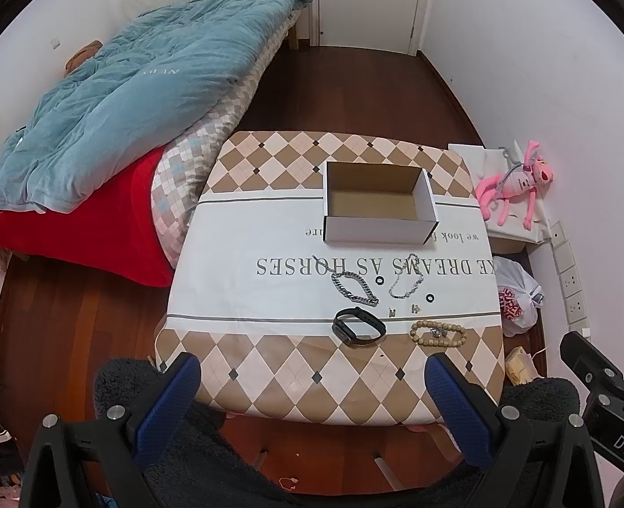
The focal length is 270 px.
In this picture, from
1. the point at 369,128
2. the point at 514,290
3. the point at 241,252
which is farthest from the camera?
the point at 369,128

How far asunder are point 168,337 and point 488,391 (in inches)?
20.49

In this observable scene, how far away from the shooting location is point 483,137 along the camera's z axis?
1.146 metres

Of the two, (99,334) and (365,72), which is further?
(365,72)

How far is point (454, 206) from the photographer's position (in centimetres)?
49.2

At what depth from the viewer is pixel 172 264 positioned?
0.581 meters

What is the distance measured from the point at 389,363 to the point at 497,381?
20.2cm

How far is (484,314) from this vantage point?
390 mm

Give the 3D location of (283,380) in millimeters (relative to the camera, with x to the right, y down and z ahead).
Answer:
(-40, 176, 351)

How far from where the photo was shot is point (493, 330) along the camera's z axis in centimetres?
37.6

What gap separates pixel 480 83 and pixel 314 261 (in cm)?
144.6

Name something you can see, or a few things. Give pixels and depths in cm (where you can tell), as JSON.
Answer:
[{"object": "black band", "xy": [359, 325]}, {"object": "empty box", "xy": [378, 228], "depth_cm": 42.0}, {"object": "bench", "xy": [265, 239], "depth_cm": 45.7}]

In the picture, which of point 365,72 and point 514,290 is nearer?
point 514,290

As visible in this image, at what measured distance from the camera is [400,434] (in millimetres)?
654

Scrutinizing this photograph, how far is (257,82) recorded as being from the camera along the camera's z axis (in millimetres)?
807

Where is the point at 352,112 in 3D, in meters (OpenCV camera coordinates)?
(0.220, -0.783, 1.351)

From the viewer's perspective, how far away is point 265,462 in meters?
0.618

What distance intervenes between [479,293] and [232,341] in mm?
413
